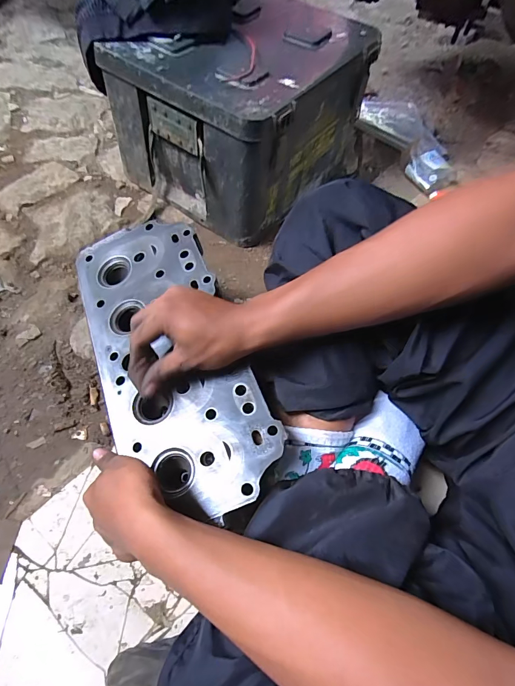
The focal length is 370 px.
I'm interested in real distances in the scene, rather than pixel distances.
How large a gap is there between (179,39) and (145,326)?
0.574m

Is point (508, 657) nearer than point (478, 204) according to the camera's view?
Yes

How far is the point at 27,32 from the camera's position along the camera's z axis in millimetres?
1219

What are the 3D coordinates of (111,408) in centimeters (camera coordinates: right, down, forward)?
(-17.2, 7.9, 40.7)

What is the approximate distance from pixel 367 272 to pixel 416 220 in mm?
53

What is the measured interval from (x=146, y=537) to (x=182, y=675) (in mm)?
98

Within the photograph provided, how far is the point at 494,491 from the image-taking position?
14.26 inches

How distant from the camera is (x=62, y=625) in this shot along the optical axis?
345 millimetres

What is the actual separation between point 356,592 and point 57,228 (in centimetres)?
78.9

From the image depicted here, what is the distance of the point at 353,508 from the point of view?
321mm

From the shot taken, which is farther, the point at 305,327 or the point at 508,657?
the point at 305,327

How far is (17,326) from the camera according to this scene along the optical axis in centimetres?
57.5

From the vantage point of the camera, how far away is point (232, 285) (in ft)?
2.270

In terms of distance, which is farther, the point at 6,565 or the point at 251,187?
the point at 251,187

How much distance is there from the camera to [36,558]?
1.252ft

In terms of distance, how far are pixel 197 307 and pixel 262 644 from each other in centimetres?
27.7

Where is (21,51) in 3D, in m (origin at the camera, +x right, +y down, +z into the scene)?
(-0.697, -0.826, 1.169)

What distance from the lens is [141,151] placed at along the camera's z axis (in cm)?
77.3

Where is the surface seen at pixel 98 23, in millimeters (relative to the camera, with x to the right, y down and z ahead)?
(-260, -497, 660)

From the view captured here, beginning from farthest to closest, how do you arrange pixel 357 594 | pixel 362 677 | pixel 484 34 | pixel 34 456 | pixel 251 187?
pixel 484 34 → pixel 251 187 → pixel 34 456 → pixel 357 594 → pixel 362 677

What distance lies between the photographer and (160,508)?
0.257 metres

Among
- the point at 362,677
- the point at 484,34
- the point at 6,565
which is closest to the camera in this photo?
the point at 362,677

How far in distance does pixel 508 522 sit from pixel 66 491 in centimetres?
49.6
